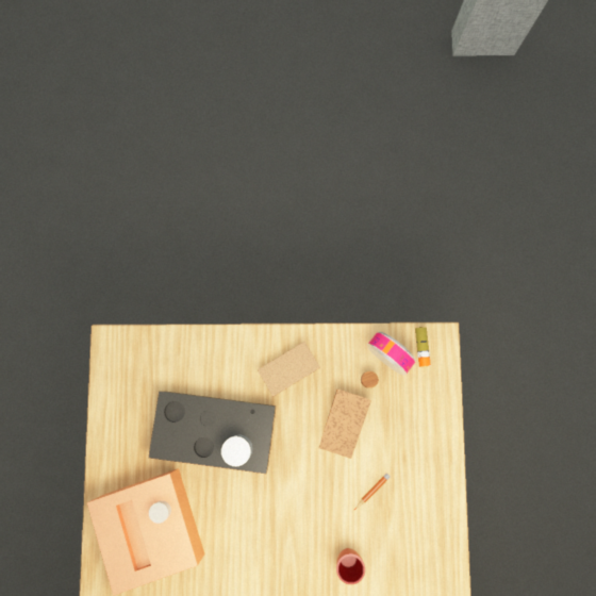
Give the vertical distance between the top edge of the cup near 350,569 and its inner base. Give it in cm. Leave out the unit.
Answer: 6.7
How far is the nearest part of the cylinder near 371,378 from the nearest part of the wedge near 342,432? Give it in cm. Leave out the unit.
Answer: 1.9
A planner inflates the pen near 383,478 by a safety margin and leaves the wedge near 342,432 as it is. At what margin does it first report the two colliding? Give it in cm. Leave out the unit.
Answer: 5.9
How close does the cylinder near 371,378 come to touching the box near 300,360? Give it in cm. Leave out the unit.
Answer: 7.5
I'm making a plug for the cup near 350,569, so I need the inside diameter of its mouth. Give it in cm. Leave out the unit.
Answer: 4.1
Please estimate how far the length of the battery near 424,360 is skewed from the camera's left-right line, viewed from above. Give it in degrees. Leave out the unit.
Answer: 85
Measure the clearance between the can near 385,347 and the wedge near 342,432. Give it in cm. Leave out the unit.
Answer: 6.8
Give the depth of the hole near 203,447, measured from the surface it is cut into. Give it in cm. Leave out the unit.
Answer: 1.4
